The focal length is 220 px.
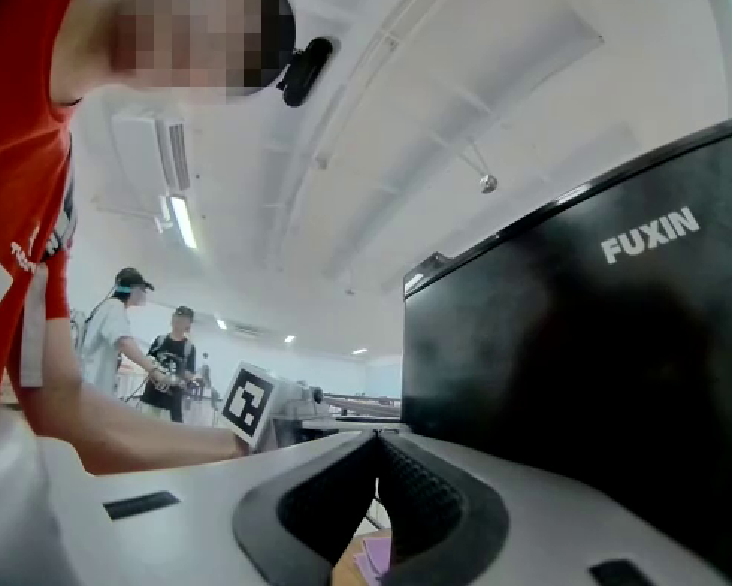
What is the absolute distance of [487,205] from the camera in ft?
9.881

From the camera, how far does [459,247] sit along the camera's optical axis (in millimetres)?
3964

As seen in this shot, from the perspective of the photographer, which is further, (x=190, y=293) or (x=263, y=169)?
(x=190, y=293)

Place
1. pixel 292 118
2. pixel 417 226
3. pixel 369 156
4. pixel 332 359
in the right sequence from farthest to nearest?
pixel 332 359, pixel 417 226, pixel 369 156, pixel 292 118

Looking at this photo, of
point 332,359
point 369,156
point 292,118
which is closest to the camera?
point 292,118

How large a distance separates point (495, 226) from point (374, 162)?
218.6 cm

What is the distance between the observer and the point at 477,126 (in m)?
1.928

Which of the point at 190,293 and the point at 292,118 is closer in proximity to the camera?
the point at 292,118

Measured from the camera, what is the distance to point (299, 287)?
17.612ft

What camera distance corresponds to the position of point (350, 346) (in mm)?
5884

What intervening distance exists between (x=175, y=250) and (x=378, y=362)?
18.766ft

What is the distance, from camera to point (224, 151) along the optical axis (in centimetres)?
229.6

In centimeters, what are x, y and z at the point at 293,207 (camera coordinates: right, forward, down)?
(-100.1, 298.0, -119.3)

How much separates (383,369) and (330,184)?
16.307 ft

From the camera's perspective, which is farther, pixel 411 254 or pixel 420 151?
pixel 411 254

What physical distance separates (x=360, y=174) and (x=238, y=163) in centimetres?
157.1

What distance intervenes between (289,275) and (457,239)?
3753mm

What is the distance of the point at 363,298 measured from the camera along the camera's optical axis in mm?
5652

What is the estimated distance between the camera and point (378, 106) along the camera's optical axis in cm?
195.6

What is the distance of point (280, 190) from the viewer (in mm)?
2933

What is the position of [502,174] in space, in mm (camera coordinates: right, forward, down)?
(1751, 2491, -1591)

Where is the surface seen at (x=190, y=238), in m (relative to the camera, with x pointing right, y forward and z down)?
(-2.581, 2.853, -0.843)

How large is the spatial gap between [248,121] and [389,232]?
8.556 ft
